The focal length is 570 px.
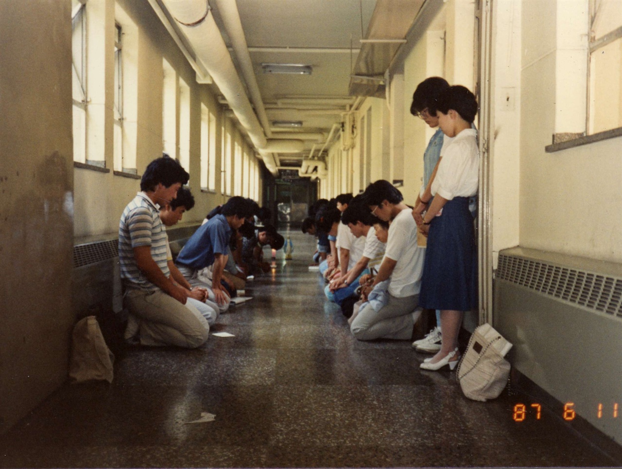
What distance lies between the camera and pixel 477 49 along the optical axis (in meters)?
3.62

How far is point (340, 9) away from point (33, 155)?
5.41 metres

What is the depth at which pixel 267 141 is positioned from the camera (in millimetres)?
17609

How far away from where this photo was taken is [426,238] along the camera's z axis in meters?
3.72

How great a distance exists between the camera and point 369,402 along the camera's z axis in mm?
2863

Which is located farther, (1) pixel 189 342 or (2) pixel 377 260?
(2) pixel 377 260

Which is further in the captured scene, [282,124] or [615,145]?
[282,124]

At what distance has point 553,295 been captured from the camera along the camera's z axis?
2.59 m

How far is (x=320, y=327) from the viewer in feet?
15.8

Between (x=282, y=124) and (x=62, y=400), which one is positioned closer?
(x=62, y=400)

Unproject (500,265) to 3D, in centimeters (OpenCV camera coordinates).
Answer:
(109, 18, 326)

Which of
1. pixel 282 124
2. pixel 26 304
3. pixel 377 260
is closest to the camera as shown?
pixel 26 304

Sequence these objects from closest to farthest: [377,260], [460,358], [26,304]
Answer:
[26,304] < [460,358] < [377,260]

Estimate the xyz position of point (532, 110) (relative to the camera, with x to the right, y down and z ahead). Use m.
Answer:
(1.24, -0.69, 3.17)

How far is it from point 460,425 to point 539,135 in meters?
1.61

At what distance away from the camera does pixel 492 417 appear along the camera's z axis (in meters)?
2.66

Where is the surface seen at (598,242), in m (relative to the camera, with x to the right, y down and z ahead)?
(1.28, 0.04, 2.51)

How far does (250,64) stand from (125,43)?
268 cm

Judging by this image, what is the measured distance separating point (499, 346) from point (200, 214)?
8.18 m

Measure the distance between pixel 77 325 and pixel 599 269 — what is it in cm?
264

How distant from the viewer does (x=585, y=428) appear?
92.6 inches

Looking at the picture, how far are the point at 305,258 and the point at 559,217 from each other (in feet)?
30.8

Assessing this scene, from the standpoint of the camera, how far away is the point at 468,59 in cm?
462
